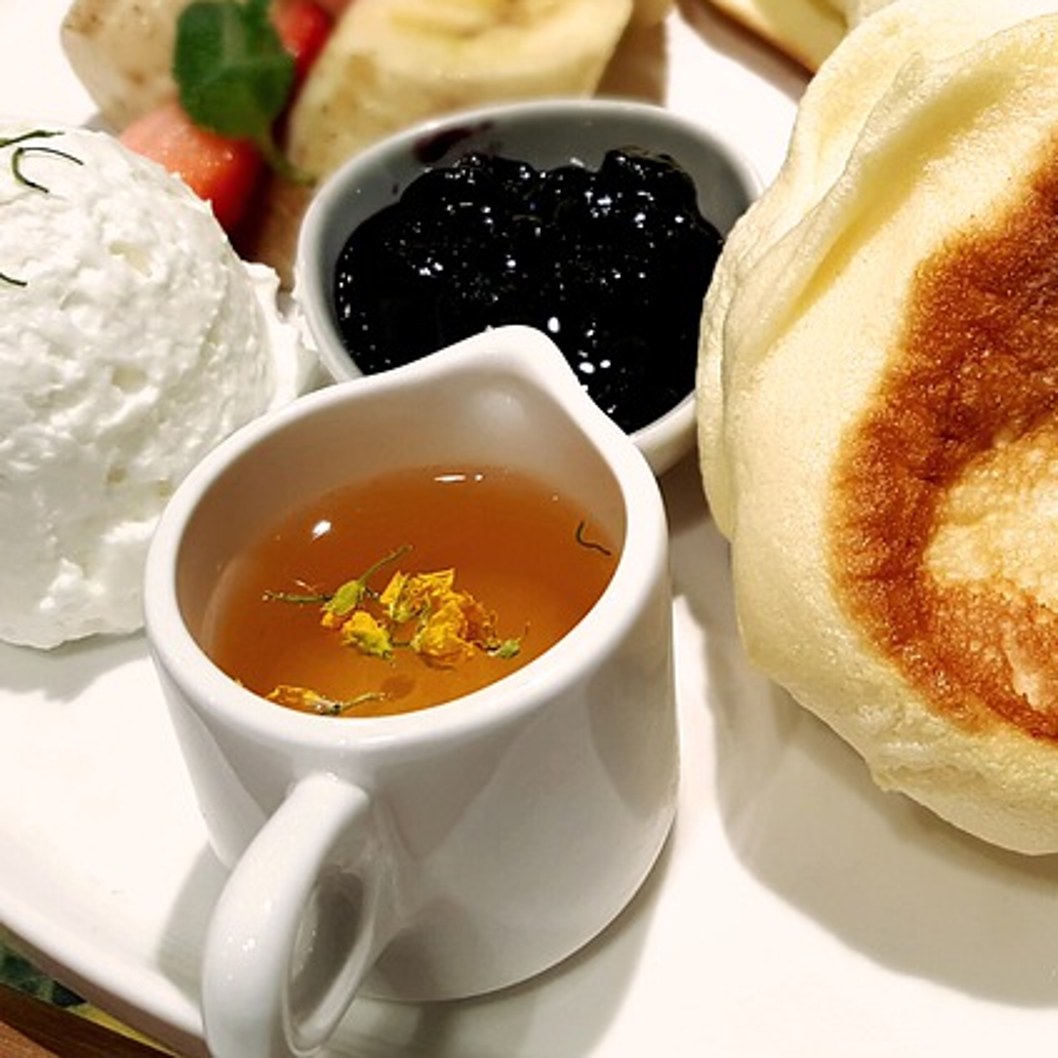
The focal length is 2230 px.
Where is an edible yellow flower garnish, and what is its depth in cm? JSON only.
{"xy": [398, 626], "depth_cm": 20.8}
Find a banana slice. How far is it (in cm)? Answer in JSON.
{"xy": [441, 61], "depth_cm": 29.4}
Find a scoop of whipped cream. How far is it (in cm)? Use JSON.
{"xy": [6, 361], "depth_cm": 22.5}
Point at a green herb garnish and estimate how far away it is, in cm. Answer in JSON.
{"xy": [233, 71], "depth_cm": 28.4}
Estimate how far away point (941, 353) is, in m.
0.214
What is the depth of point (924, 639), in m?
0.207
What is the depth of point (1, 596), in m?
0.233
